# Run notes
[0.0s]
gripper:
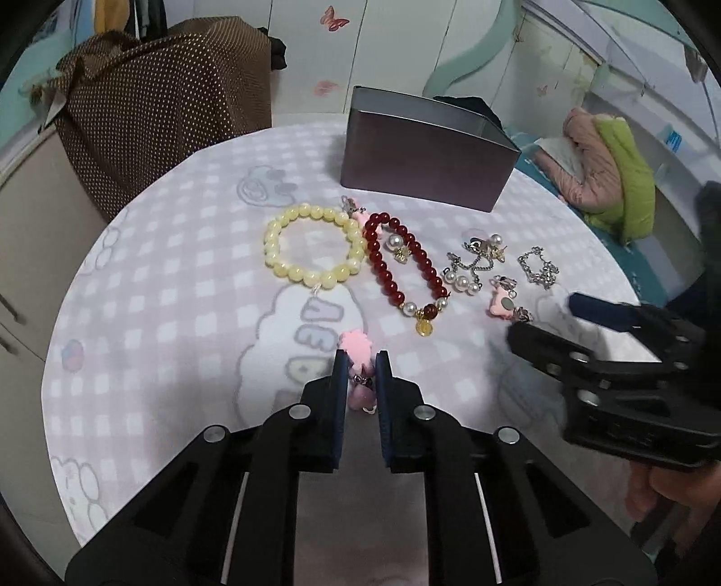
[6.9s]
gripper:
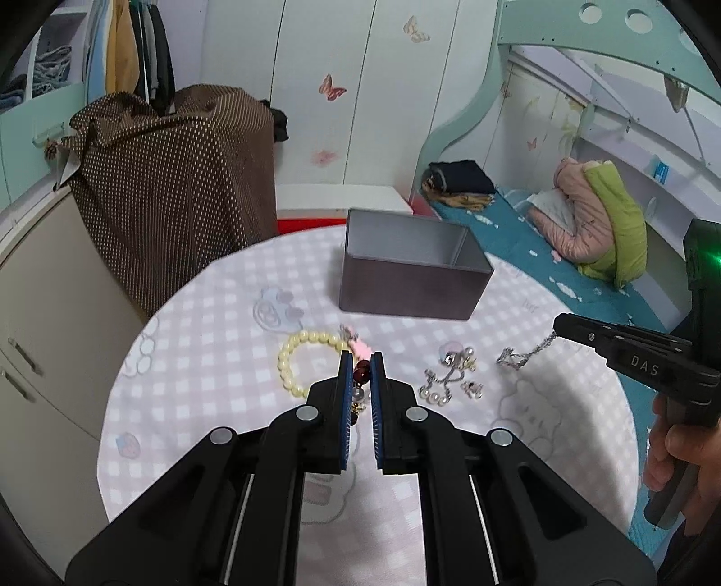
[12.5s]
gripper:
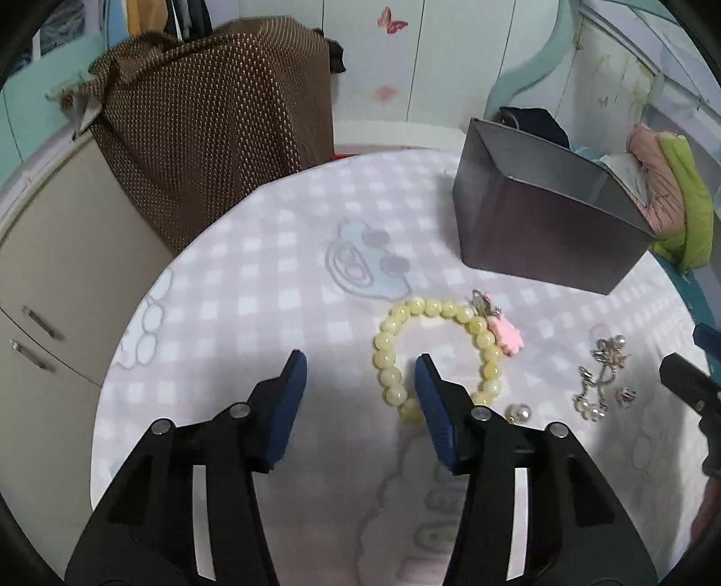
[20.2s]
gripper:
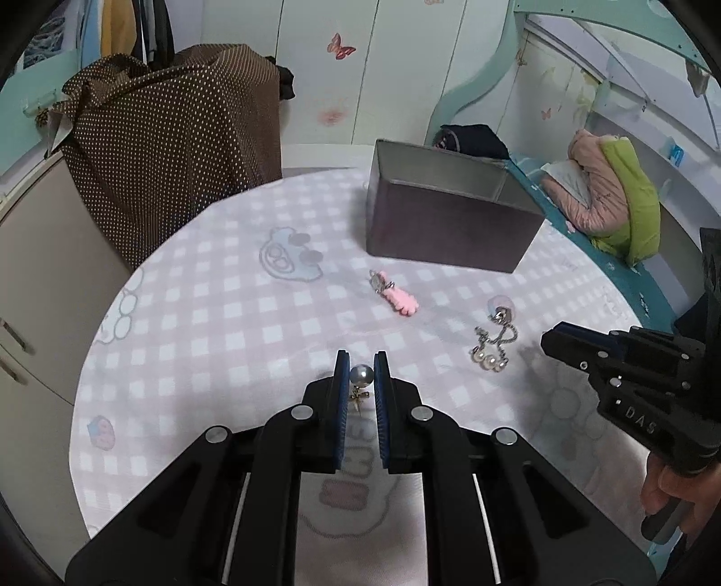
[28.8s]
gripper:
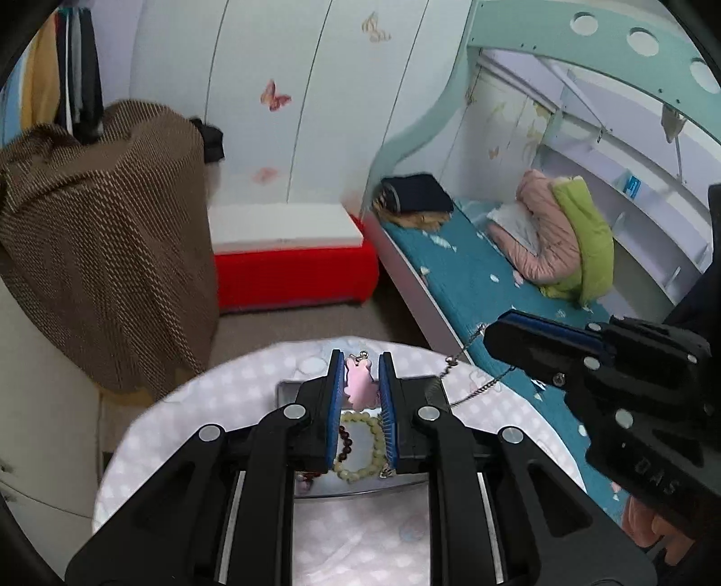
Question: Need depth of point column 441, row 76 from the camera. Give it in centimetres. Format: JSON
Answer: {"result_cm": 96.7}

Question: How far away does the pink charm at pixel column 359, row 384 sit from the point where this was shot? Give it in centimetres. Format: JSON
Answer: {"result_cm": 12.4}

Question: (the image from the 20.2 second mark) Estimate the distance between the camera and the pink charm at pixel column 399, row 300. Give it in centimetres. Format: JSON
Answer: {"result_cm": 18.6}

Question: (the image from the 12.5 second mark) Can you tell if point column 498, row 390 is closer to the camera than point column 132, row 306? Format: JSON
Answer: {"result": true}

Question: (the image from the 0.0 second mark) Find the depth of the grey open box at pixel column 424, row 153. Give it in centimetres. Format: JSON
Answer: {"result_cm": 18.9}

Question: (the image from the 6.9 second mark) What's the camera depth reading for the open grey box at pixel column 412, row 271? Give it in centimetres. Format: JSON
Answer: {"result_cm": 23.9}

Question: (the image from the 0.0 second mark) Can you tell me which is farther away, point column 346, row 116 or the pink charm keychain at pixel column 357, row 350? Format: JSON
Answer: {"result": "point column 346, row 116"}

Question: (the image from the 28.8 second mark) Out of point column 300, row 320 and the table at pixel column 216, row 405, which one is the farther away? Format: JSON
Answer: {"result": "point column 300, row 320"}

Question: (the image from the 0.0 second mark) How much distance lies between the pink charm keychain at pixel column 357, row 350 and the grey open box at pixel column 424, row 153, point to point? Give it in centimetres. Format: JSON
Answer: {"result_cm": 15.3}

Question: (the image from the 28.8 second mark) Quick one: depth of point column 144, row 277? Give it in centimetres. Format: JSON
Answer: {"result_cm": 39.0}

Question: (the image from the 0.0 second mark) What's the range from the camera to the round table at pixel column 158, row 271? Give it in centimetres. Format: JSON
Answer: {"result_cm": 14.2}

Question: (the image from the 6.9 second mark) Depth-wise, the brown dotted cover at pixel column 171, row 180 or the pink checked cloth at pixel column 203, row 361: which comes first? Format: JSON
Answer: {"result": "pink checked cloth"}

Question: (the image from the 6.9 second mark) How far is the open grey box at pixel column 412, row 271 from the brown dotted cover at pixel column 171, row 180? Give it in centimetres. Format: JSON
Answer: {"result_cm": 56.9}

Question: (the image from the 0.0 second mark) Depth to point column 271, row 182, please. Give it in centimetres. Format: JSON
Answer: {"result_cm": 20.8}

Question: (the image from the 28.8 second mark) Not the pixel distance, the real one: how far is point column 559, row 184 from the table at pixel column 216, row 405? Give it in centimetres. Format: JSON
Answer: {"result_cm": 141.9}

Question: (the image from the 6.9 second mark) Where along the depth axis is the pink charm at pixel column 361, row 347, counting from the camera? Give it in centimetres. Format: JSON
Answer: {"result_cm": 23.5}

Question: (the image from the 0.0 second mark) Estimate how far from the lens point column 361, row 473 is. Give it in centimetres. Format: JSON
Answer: {"result_cm": 10.0}

